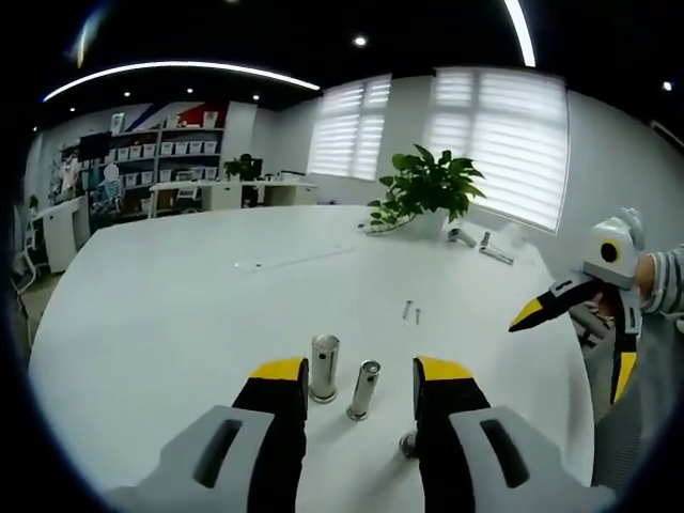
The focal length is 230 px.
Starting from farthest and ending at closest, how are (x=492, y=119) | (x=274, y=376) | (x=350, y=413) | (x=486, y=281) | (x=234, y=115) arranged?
(x=234, y=115)
(x=492, y=119)
(x=486, y=281)
(x=350, y=413)
(x=274, y=376)

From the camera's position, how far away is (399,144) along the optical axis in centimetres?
263.7

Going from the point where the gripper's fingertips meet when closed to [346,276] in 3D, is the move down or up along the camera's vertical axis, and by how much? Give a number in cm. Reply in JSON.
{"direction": "up", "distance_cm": 3.1}

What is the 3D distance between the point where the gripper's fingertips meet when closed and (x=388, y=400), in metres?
0.095

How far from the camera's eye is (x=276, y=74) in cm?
266.7

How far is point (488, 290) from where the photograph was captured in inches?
17.75

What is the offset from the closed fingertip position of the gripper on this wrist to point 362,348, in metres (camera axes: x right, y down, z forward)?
(0.002, 0.039, 0.125)

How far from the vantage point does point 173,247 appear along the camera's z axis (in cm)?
39.1

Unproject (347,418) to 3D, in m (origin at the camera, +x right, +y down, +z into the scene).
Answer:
(-0.008, 0.129, 0.154)

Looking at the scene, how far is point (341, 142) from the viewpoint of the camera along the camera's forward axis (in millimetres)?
3312

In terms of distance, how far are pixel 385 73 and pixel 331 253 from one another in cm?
345.3

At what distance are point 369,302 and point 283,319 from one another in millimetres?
131

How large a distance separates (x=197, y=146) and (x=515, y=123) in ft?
16.466

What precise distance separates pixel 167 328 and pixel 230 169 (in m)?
3.012

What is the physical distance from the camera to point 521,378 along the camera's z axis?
199 millimetres

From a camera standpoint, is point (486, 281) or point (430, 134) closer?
point (486, 281)

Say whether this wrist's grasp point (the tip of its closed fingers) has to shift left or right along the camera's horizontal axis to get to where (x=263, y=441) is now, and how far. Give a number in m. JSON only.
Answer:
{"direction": "left", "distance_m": 0.030}

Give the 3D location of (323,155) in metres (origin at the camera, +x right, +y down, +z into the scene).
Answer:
(-0.593, -1.832, 3.609)

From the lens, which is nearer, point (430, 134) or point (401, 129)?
point (430, 134)

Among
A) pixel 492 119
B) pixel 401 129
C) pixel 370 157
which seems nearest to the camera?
pixel 492 119

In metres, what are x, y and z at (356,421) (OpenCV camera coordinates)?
(-0.001, 0.130, 0.151)

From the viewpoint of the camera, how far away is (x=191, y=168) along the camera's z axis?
322.3 centimetres

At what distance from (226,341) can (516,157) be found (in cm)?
261.4

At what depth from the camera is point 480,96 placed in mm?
1786

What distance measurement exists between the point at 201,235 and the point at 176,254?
5.69 inches

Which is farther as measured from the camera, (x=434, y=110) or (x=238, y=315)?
(x=434, y=110)

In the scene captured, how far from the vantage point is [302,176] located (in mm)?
3624
